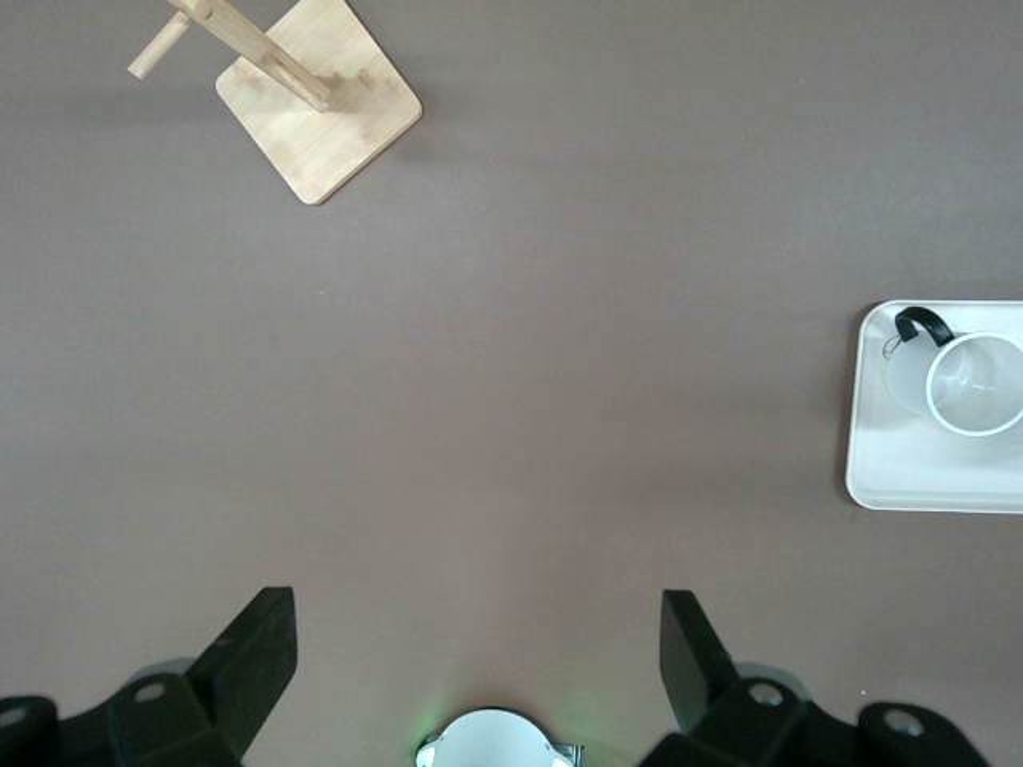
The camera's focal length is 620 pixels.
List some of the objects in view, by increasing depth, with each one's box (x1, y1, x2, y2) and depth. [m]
- wooden mug holder: [128, 0, 422, 205]; 0.596 m
- white mug: [886, 307, 1023, 436]; 0.633 m
- white tray: [846, 300, 1023, 513]; 0.650 m

